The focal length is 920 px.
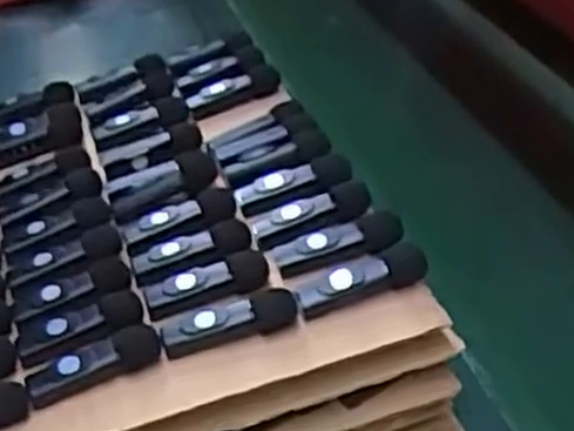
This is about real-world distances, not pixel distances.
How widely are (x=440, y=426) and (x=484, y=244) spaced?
328 mm

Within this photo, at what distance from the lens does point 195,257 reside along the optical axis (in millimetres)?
473

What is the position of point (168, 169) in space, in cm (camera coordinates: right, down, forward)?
(-6.9, -2.7, 53.7)

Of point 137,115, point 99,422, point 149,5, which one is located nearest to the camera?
point 99,422

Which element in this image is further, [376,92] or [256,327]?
[376,92]

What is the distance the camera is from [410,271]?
1.482 feet

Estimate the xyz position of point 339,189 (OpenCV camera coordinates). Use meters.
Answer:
(0.028, -0.014, 0.495)

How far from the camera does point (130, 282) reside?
0.458 meters

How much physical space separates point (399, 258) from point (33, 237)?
0.205 meters

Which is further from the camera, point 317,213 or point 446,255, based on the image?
point 446,255

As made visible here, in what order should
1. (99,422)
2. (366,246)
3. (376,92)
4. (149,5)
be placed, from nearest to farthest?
(99,422), (366,246), (376,92), (149,5)

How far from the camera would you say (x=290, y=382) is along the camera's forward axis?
415 mm

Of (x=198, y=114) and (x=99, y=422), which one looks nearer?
(x=99, y=422)

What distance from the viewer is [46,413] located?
41.1 cm

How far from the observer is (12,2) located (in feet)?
4.197

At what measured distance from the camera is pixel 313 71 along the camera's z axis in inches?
38.92

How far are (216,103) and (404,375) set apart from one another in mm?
248

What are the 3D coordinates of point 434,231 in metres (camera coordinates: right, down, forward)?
(0.124, 0.014, 0.786)

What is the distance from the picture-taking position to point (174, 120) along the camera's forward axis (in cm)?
58.4

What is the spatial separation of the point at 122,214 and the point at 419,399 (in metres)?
0.194

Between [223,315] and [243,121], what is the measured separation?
18.0 centimetres

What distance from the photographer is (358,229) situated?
0.473 m

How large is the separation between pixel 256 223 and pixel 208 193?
39mm
